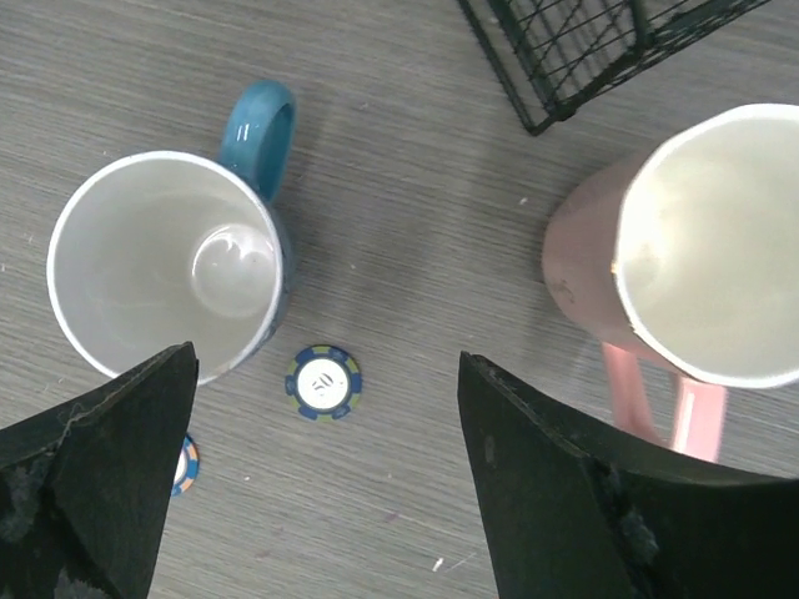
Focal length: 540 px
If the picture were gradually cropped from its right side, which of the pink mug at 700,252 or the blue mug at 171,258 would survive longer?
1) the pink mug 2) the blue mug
2
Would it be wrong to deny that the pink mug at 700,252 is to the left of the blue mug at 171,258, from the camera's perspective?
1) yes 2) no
2
